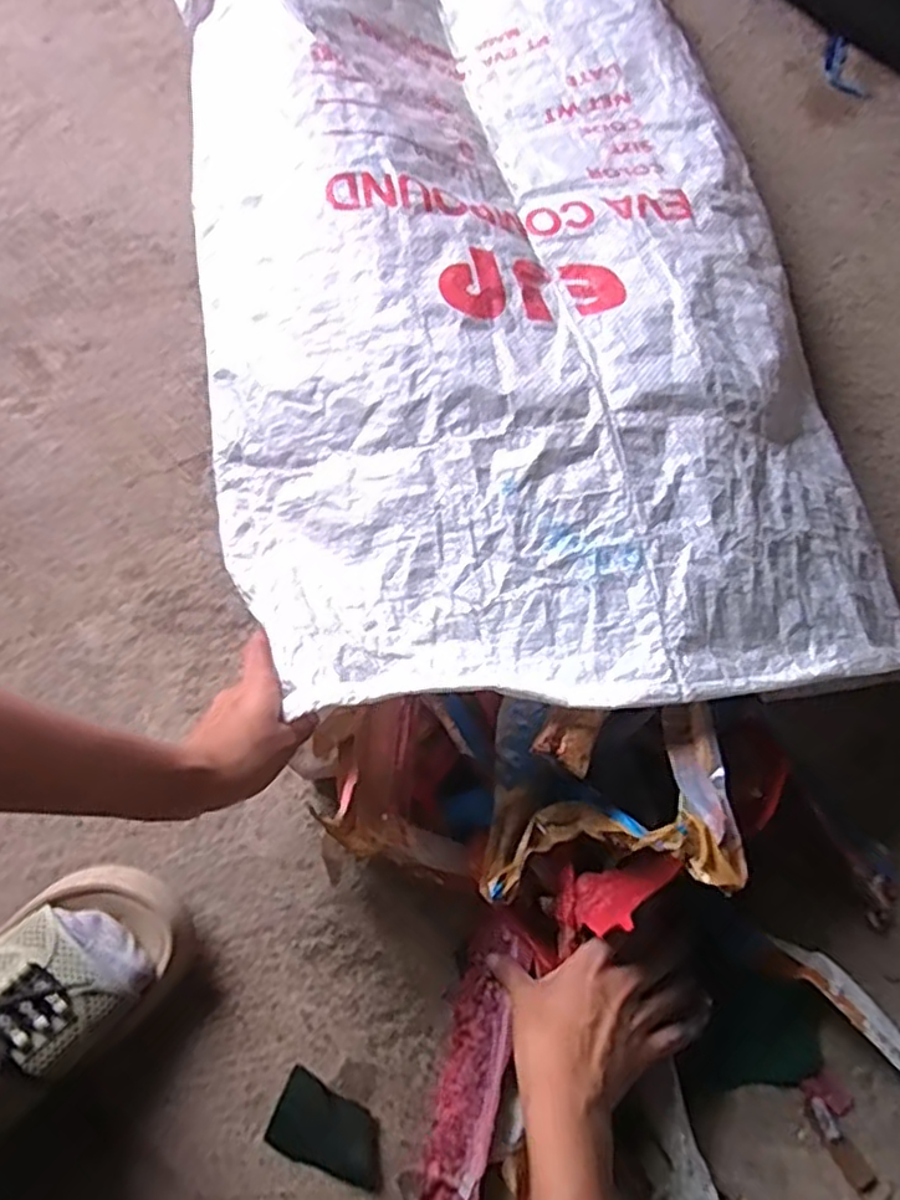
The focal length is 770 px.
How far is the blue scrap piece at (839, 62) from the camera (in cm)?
82.4
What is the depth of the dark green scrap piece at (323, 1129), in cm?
47.9
